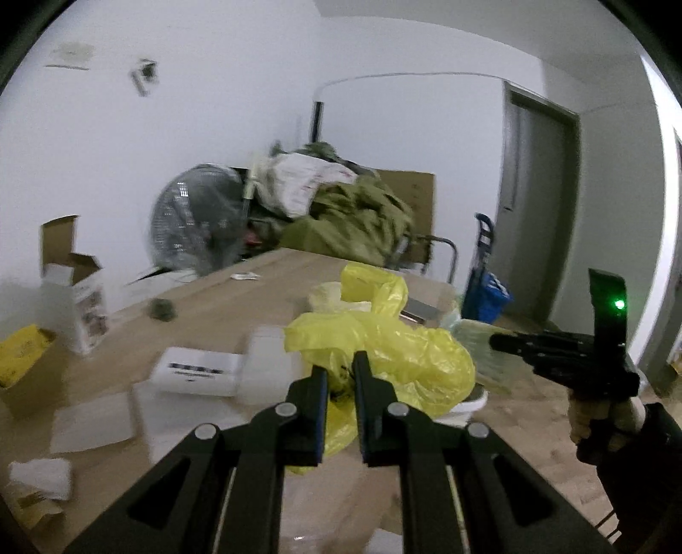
- point x=475, y=318 vs the crumpled yellow plastic bag located at x=383, y=353 closest: crumpled yellow plastic bag located at x=383, y=353
- lens-to-point x=520, y=253 distance (cm): 205.0
- which nearer point x=447, y=376 vs point x=484, y=189: point x=447, y=376
- farther from viewpoint point x=264, y=440 vs point x=388, y=369: point x=388, y=369
- the crumpled yellow plastic bag located at x=383, y=353 ↔ point x=475, y=318 distance (cm): 134.4
- point x=475, y=171 distance from lens (cm): 171.6
- distance from point x=388, y=369 to point x=520, y=253 (cm): 262.8
